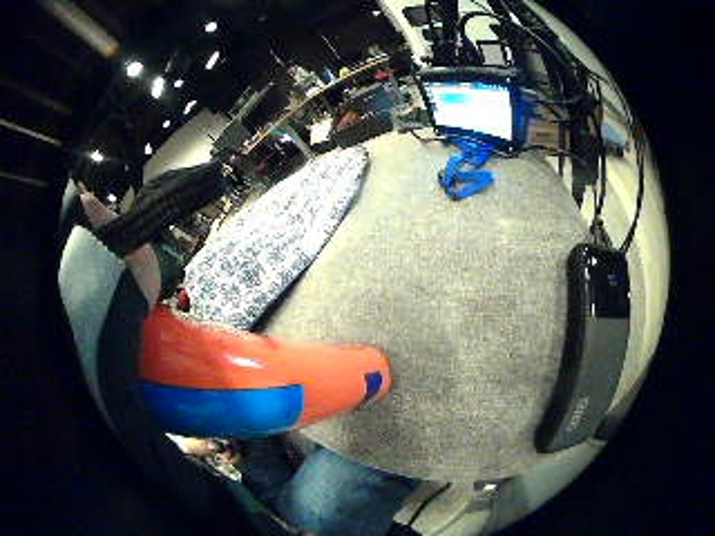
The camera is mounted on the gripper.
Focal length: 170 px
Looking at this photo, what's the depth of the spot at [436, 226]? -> 15.6 centimeters.
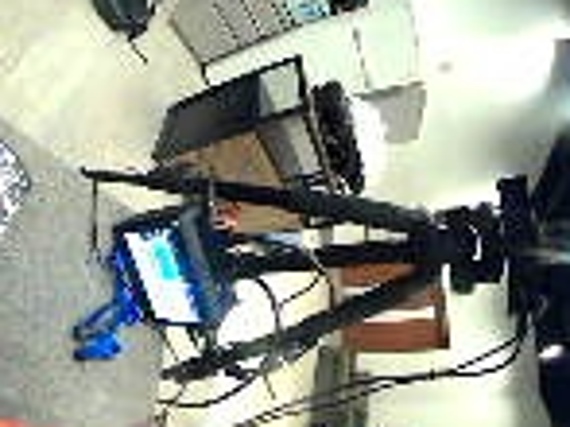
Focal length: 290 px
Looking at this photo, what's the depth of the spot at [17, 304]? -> 16.8 centimeters.
